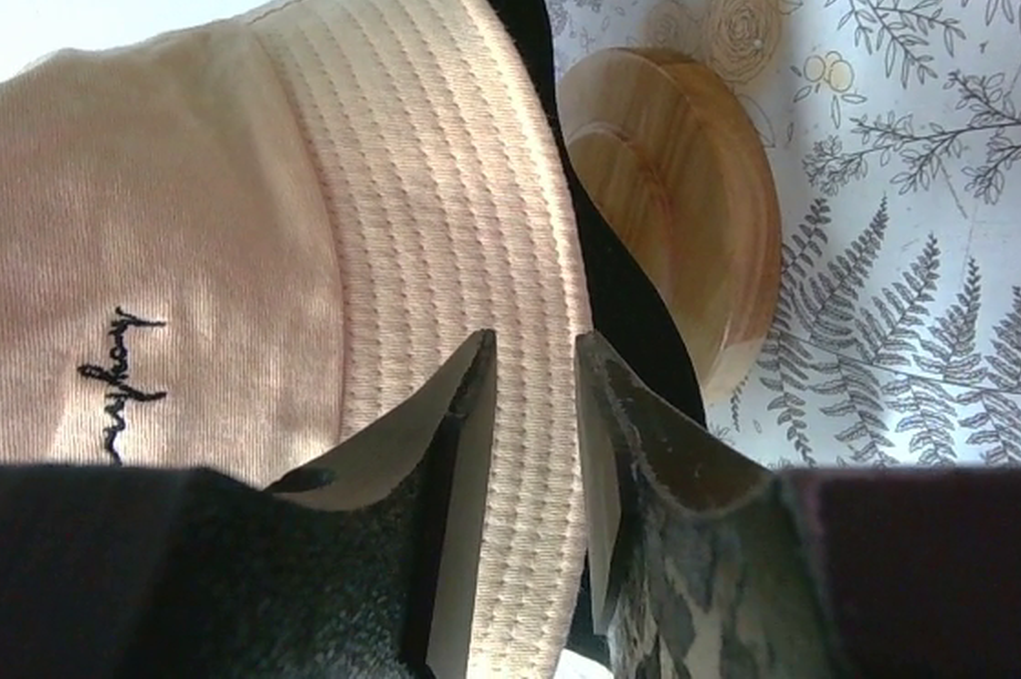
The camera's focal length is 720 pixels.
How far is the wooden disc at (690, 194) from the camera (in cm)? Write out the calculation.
Actual span ≈ 12.4 cm
Opposite edges: (608, 49), (768, 330)
Span in the image = sqrt((768 - 608)^2 + (330 - 49)^2) = 323 px
Depth = focal length * actual span / span in the image = 720 * 12.4 / 323 = 27.6 cm
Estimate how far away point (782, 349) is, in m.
0.250
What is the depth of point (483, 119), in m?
0.182
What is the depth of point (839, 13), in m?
0.212
